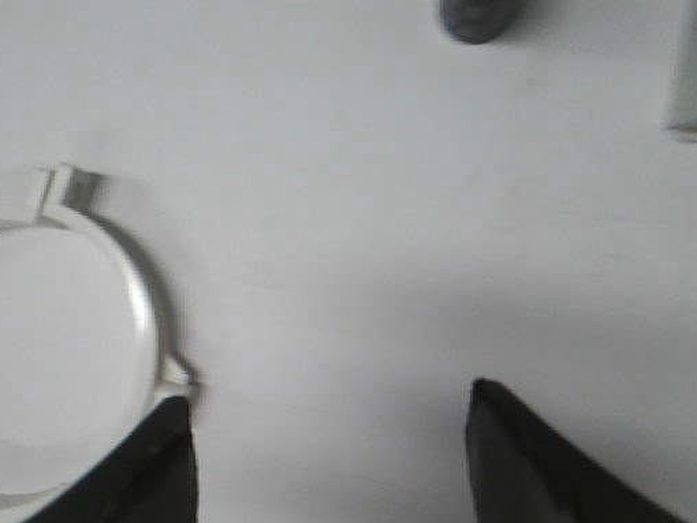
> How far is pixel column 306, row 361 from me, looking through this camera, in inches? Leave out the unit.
10.1
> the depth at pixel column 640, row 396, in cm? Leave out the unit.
25.1
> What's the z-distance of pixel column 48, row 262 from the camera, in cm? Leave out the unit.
27.1
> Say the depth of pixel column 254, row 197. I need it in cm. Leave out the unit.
26.3
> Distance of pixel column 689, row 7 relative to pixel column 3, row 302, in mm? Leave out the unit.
288
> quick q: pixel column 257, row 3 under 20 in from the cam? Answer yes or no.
Yes
